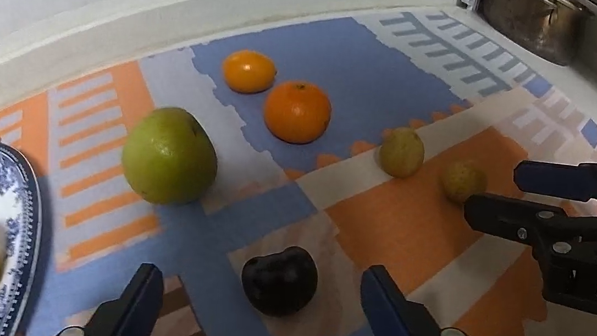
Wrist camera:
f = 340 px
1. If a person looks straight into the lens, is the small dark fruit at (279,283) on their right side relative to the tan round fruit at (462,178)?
yes
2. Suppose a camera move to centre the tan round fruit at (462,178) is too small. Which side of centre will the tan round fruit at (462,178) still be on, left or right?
right
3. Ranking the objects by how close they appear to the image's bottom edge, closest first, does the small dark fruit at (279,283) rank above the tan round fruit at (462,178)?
yes
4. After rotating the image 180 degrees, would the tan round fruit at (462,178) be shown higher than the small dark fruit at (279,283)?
no
